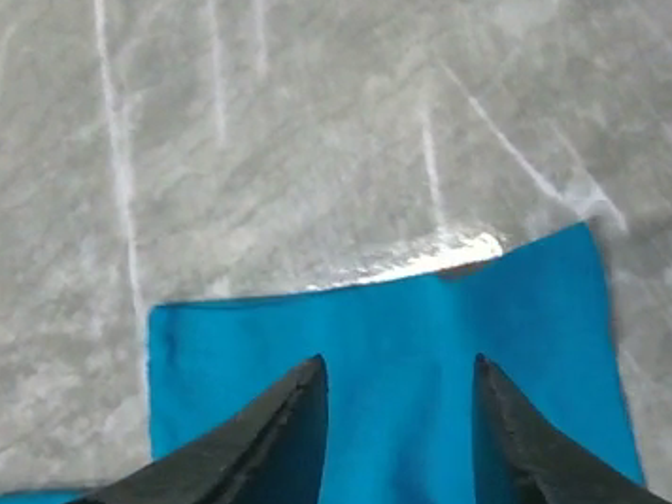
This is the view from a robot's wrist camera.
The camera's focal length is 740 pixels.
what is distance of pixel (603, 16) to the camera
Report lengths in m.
Depth: 0.185 meters.
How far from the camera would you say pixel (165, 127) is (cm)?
That's 25.2 centimeters.
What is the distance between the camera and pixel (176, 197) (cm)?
The camera is 25.3 centimeters from pixel (176, 197).
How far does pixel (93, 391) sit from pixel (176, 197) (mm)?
Looks like 83 millimeters.
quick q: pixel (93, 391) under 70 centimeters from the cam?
Yep
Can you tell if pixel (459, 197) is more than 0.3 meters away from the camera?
Nope
